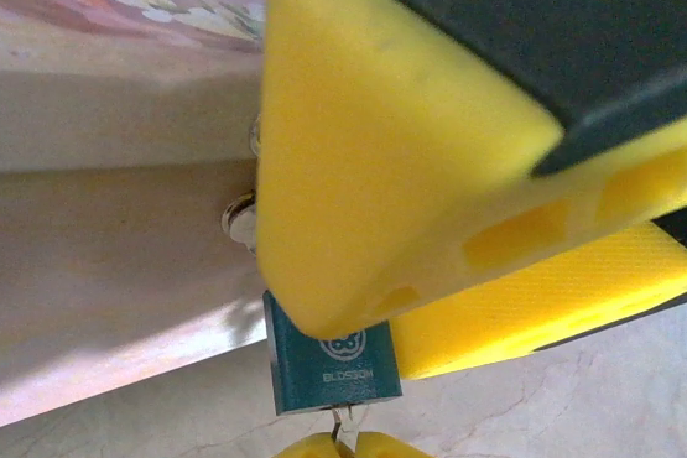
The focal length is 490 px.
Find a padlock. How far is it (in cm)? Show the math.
Position in the image: (334, 368)
Edge pixels: (271, 353), (393, 339)
Apparent size = sqrt((393 - 271)^2 + (353 - 339)^2) = 123 px
Physical size ≈ 2.2 cm
Depth = focal length * physical size / apparent size = 490 * 2.2 / 123 = 8.8 cm
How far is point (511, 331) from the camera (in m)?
0.092
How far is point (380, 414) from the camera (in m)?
0.175
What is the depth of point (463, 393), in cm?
19.6
